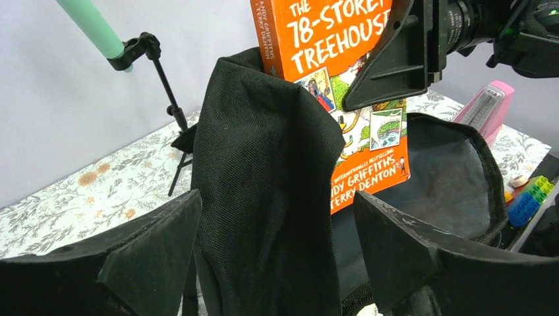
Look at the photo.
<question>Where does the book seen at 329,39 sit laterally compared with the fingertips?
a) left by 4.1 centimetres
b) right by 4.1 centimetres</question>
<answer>b) right by 4.1 centimetres</answer>
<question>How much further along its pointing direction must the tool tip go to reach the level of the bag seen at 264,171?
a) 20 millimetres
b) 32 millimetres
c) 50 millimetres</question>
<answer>b) 32 millimetres</answer>
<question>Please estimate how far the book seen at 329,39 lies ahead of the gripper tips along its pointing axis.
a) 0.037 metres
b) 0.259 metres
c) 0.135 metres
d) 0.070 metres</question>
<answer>c) 0.135 metres</answer>
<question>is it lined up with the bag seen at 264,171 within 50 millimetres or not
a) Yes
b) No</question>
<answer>a) Yes</answer>
